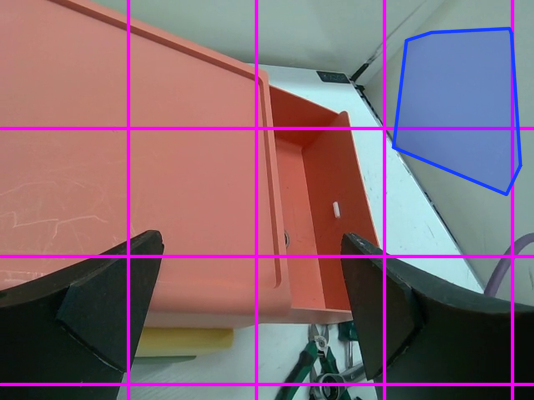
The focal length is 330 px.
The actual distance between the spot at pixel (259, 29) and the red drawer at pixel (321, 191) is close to 0.431 metres.
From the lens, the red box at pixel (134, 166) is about 0.169 metres away.
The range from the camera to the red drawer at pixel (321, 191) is 0.311 metres.
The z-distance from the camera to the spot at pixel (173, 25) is 0.519 metres.
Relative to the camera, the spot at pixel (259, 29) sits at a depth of 0.603 metres.
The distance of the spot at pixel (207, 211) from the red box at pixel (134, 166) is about 0.044 metres.
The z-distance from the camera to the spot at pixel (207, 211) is 0.180 metres.
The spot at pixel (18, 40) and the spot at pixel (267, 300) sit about 0.186 metres from each other.
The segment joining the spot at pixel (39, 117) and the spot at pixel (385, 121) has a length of 0.888 metres.
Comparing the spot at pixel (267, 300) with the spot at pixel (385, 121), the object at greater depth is the spot at pixel (385, 121).
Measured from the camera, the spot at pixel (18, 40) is 0.167 metres away.
